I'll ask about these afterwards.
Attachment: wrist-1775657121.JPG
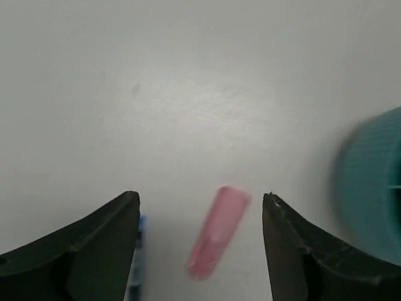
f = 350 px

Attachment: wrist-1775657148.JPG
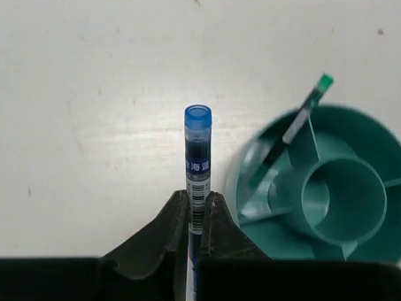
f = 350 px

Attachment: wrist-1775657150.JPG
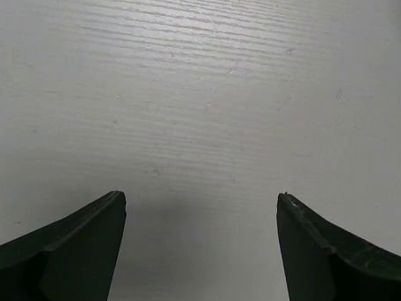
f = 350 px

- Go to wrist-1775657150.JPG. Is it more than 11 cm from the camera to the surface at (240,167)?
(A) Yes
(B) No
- (A) Yes
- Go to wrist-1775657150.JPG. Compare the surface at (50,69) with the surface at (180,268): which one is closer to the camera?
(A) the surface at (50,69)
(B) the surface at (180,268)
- (A) the surface at (50,69)
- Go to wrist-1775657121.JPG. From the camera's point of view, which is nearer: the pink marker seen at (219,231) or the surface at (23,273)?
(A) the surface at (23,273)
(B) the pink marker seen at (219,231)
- (A) the surface at (23,273)
